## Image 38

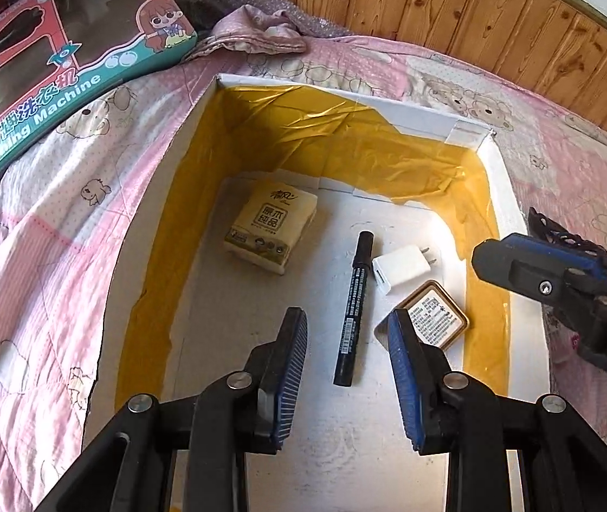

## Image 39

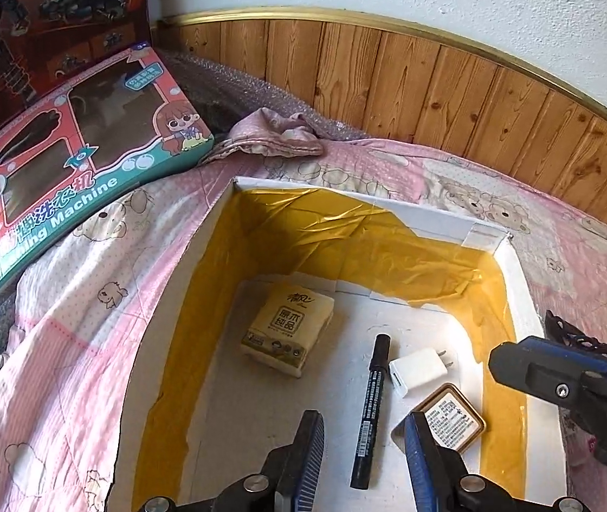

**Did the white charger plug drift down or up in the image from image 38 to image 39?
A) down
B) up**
A

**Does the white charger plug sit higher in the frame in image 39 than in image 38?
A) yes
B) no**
B

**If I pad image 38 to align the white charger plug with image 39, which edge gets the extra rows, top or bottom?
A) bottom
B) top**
B

